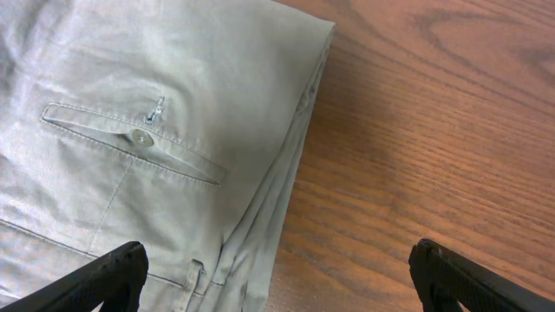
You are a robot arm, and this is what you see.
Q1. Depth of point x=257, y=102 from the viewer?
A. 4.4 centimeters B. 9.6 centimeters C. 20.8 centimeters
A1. C

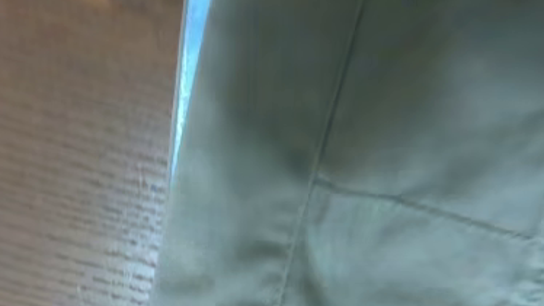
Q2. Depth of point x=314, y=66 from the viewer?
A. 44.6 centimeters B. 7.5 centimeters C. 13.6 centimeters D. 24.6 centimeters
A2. C

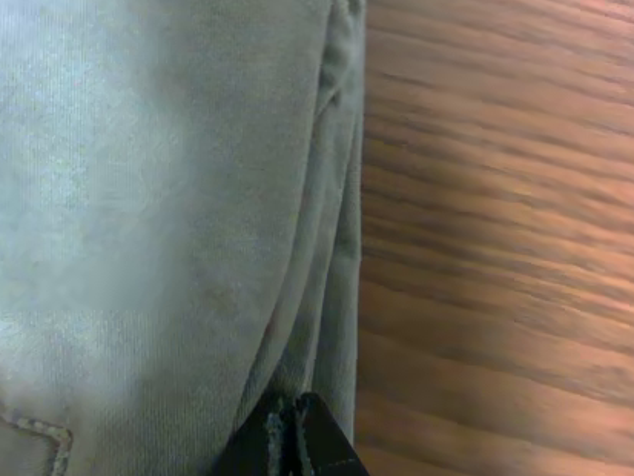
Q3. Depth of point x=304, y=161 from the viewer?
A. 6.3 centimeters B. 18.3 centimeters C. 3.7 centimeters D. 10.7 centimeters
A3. D

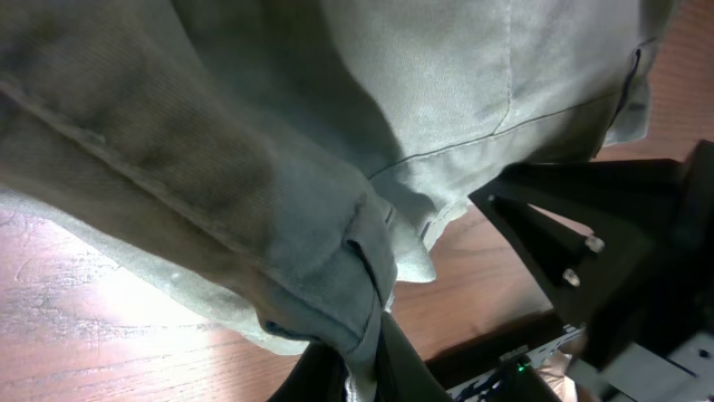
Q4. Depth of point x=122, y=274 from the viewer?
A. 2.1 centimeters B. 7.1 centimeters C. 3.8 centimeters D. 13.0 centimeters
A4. D

